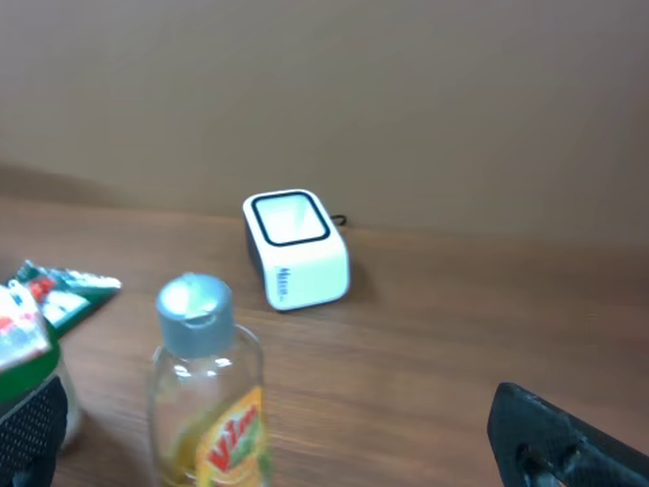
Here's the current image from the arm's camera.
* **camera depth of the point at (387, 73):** 21.4 in
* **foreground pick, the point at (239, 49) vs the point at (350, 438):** the point at (350, 438)
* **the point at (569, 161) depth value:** 21.9 in
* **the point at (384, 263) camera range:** 21.7 in
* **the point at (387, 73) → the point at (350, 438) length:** 16.5 in
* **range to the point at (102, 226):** 25.2 in
